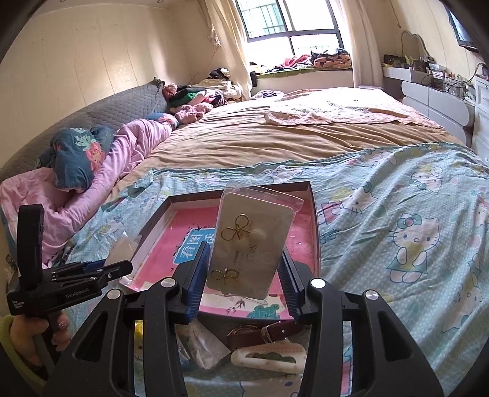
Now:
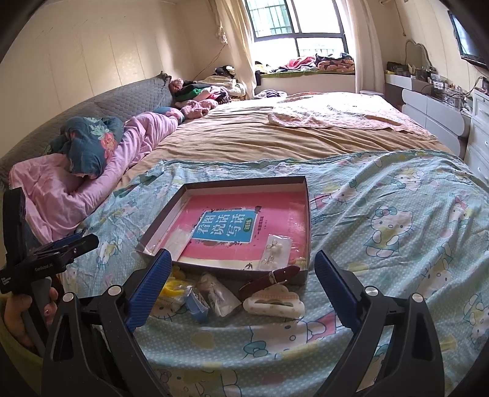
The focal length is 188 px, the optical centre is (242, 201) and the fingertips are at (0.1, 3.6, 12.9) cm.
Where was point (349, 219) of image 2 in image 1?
[367, 235]
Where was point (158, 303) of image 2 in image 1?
[136, 343]
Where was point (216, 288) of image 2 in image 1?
[198, 334]
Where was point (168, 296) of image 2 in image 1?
[141, 338]
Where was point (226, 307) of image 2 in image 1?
[211, 358]
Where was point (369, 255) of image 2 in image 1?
[394, 281]
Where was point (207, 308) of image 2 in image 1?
[187, 359]
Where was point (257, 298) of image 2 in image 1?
[249, 351]
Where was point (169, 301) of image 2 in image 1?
[142, 343]
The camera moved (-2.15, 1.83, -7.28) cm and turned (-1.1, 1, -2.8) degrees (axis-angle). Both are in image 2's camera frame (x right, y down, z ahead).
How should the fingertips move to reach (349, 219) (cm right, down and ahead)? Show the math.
Same point in image 1: (367, 235)
Lens distortion: too large to triangulate
Estimated depth ≈ 28.7 cm
Right of the camera ≈ 18.5 cm
Down from the camera ≈ 3.1 cm
From the fingertips = (right, down, depth) - fingertips = (18.5, 3.1, 28.7) - (0.1, 3.6, 12.9) = (18.4, -0.5, 15.8) cm
Between the fingers? no
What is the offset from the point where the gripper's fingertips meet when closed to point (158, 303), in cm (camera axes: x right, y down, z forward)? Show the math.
Same point in image 1: (136, 343)
Lens distortion: too large to triangulate
Estimated depth ≈ 24.1 cm
Right of the camera ≈ -13.2 cm
Down from the camera ≈ 16.1 cm
From the fingertips = (right, down, depth) - fingertips = (-13.2, 16.1, 24.1) - (0.1, 3.6, 12.9) = (-13.3, 12.5, 11.2) cm
Between the fingers? no
